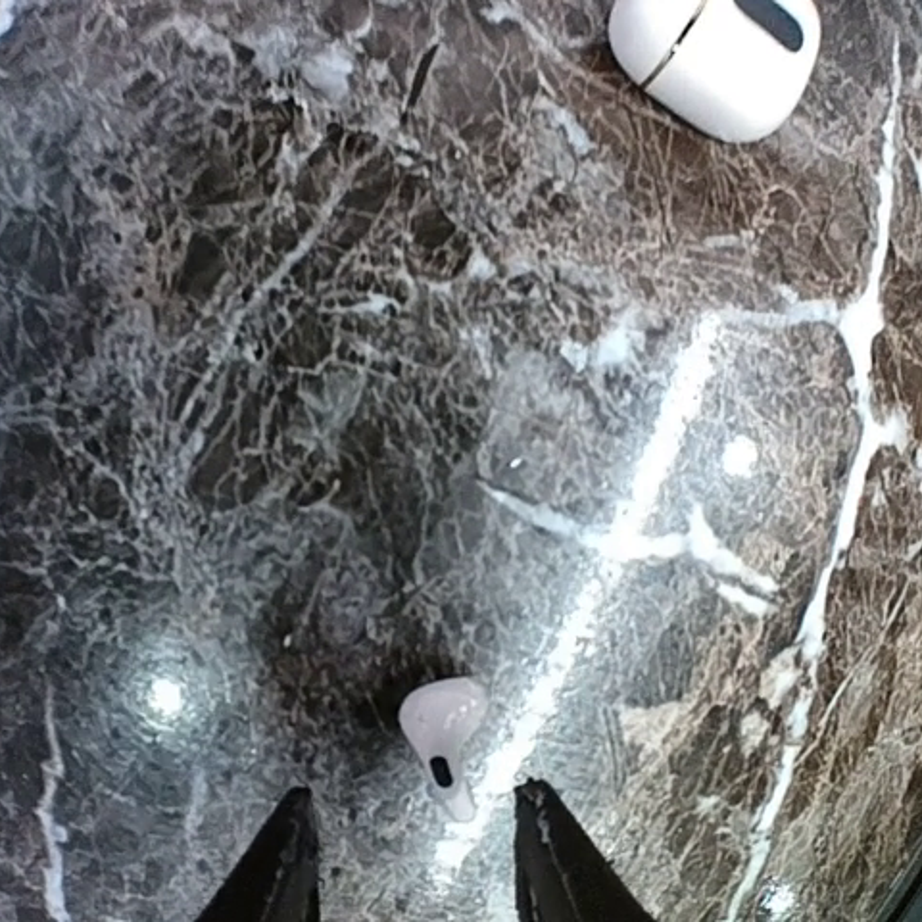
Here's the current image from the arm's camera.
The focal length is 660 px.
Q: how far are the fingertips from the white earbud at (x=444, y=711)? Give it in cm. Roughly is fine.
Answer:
3 cm
